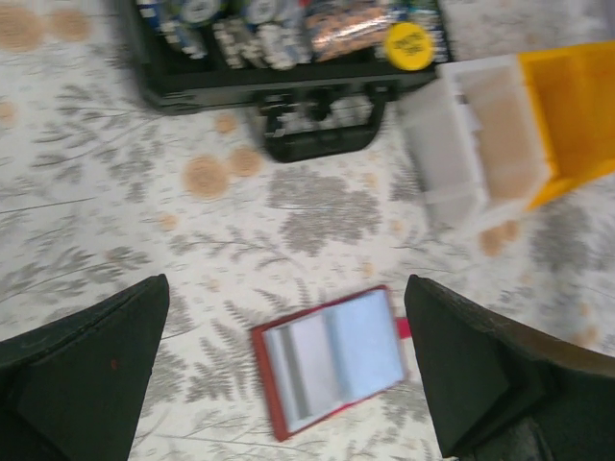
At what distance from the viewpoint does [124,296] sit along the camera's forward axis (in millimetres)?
116

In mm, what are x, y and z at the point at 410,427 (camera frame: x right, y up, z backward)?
(110, -210, -439)

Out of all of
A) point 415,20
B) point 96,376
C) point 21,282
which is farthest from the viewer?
point 415,20

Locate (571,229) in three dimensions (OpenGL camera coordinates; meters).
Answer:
(0.385, 0.002, -0.611)

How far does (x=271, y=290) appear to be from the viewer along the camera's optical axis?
1.252 ft

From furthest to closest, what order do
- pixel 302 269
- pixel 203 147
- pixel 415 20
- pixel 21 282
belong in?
pixel 415 20, pixel 302 269, pixel 203 147, pixel 21 282

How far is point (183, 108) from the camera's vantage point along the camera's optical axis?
1.090ft

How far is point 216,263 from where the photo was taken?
0.36 m

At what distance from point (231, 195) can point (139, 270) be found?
102 mm

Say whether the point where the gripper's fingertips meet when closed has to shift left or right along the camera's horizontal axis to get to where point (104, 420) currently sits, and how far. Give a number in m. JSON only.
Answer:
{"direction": "left", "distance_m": 0.042}

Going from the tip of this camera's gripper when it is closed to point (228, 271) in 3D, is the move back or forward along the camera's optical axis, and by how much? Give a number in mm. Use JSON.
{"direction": "forward", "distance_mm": 215}

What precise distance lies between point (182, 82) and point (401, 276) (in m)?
0.29

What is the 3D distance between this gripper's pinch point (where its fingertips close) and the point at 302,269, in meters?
0.25

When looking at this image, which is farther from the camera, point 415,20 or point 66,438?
point 415,20

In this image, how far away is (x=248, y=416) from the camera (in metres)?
0.36

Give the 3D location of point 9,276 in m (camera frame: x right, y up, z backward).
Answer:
(-0.215, -0.033, -0.288)

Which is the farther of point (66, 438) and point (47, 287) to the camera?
point (47, 287)

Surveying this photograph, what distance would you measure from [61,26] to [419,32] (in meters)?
0.33

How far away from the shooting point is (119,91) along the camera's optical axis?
33.7 centimetres

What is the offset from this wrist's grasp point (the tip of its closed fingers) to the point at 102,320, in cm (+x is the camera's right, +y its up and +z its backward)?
(-4.2, -0.1, 5.3)

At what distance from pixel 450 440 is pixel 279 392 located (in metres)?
0.28

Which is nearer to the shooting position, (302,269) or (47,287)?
(47,287)

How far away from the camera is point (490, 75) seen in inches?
18.85

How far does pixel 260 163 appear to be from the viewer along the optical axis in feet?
1.28

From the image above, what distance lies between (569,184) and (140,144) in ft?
1.72

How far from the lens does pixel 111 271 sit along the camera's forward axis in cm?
32.0

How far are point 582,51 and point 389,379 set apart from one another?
473 millimetres
